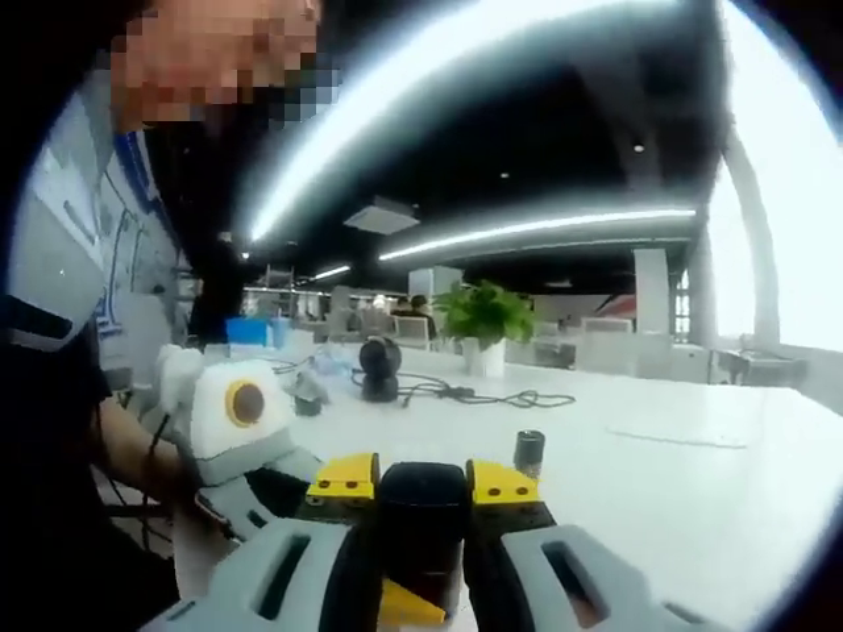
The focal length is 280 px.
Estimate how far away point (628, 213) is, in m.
2.73
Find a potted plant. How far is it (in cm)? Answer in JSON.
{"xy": [484, 315], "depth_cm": 83.6}
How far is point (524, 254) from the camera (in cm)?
450.0
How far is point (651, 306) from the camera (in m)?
3.46
